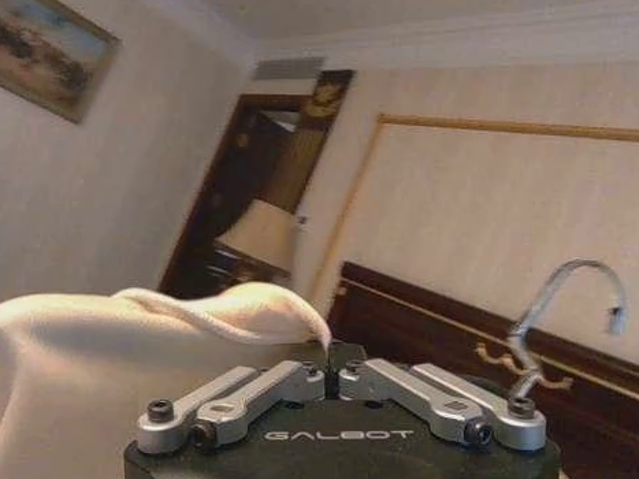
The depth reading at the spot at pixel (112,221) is 3.68 metres.
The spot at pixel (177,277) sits 3.91 metres from the camera.
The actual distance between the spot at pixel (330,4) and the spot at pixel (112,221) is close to 2.03 metres.
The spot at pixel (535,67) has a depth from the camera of 2.38 metres.
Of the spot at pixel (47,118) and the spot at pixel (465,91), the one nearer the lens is the spot at pixel (465,91).
